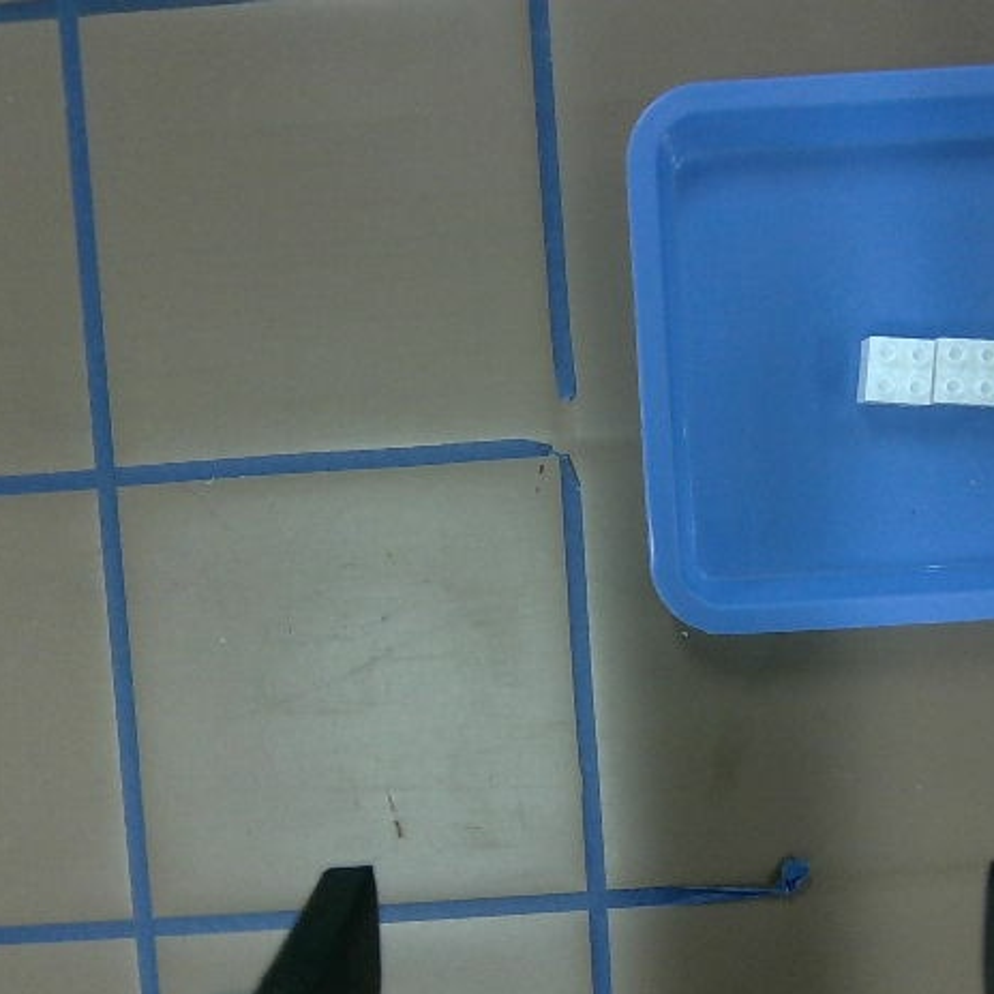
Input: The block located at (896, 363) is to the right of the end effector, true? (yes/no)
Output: yes
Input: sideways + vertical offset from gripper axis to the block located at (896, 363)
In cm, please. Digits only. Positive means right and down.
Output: [12.9, -9.8]
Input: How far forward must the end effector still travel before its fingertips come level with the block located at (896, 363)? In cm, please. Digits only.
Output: 33.9
